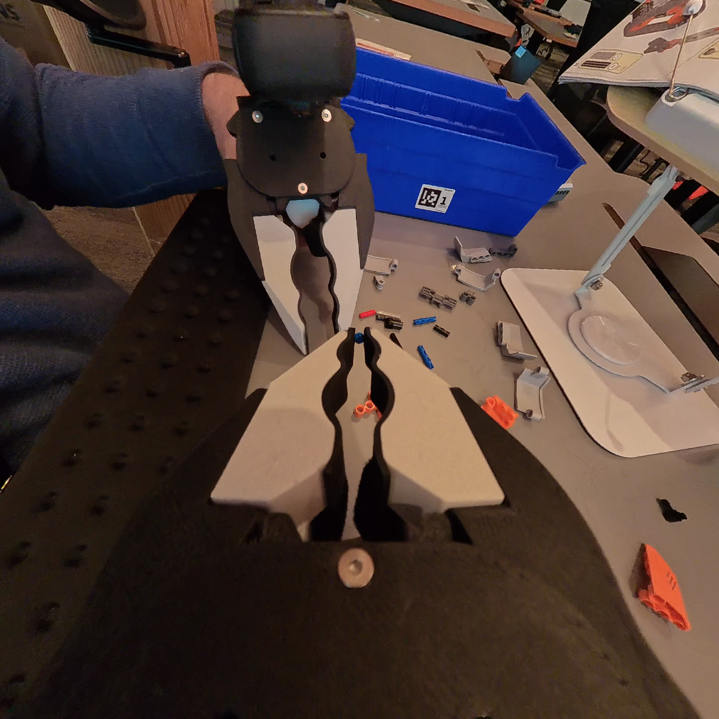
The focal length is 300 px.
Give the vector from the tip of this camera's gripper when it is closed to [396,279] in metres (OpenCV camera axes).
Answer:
(0.038, -0.070, 0.168)

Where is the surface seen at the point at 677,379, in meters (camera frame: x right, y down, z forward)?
(0.323, 0.021, 0.306)

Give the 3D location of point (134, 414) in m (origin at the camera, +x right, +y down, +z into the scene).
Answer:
(-0.133, 0.032, 0.178)

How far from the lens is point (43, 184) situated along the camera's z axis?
0.884ft

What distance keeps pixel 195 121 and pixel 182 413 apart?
0.752ft

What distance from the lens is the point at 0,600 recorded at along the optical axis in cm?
12.8

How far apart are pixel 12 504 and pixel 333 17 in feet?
0.818

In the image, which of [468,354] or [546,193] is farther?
[546,193]

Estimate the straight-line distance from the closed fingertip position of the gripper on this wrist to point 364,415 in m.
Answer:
0.095

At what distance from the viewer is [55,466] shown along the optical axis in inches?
6.21

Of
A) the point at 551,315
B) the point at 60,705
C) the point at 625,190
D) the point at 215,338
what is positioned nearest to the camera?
the point at 60,705

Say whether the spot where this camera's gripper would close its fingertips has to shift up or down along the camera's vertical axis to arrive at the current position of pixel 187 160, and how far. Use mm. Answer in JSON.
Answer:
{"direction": "up", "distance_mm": 157}

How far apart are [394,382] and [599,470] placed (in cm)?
24.4

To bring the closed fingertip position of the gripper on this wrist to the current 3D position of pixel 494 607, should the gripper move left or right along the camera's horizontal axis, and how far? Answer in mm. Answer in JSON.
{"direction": "right", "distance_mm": 20}

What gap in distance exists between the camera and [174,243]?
261mm

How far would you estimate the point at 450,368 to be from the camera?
0.269m

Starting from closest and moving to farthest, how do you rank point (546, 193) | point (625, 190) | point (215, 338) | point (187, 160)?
point (215, 338) → point (187, 160) → point (546, 193) → point (625, 190)

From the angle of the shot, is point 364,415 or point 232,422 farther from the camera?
point 364,415

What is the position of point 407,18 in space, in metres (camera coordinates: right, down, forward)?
(0.212, -1.510, 1.337)

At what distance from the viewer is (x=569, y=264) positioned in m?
0.399

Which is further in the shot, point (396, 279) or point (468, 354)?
point (396, 279)

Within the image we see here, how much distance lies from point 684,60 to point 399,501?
0.350 metres

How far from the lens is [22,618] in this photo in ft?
0.414

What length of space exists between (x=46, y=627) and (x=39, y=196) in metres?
0.347

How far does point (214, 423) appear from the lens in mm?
185

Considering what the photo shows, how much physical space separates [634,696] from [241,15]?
0.602 feet

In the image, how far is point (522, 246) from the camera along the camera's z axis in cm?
40.2
